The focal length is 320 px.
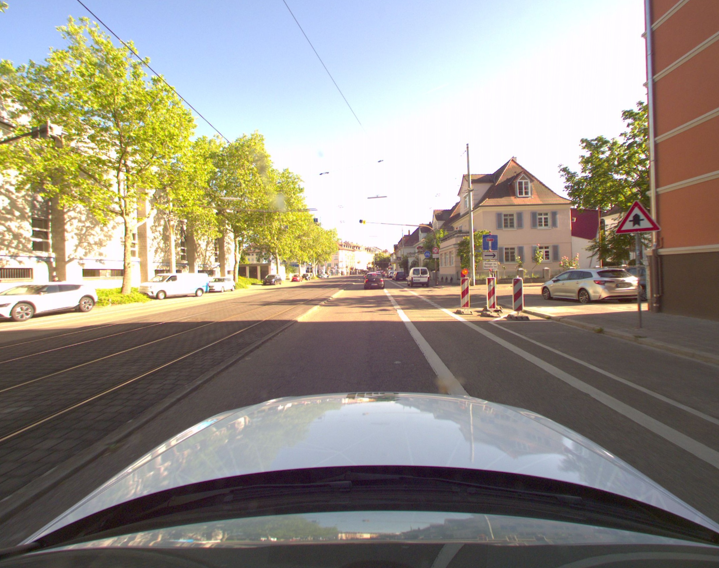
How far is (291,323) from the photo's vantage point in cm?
947

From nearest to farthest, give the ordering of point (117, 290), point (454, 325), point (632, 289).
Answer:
1. point (454, 325)
2. point (632, 289)
3. point (117, 290)

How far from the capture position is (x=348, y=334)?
7.84 meters

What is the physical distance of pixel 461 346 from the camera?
21.1ft

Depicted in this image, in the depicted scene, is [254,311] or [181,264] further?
[181,264]

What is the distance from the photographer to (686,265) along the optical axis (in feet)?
26.2

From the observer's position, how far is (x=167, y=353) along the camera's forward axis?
19.6ft

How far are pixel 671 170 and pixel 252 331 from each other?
38.5ft

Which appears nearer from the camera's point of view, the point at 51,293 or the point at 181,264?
the point at 51,293

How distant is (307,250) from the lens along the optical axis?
67.7 m

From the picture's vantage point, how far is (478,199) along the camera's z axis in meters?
31.4

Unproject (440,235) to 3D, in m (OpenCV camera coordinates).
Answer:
(10.94, -6.41, 42.38)

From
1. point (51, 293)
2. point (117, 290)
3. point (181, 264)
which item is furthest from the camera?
point (181, 264)

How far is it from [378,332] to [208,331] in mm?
4312

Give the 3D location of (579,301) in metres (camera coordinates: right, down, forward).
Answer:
(9.43, 0.74, 13.47)

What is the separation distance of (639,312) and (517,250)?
69.0ft

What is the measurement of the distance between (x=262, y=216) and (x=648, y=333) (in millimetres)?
31788

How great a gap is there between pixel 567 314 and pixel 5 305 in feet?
68.2

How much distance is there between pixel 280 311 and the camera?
39.5 feet

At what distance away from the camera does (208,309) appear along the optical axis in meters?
13.3

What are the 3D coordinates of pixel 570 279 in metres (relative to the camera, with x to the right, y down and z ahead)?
(9.01, -0.21, 13.40)

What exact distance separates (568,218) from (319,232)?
4765 cm

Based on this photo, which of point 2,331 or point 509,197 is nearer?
point 2,331
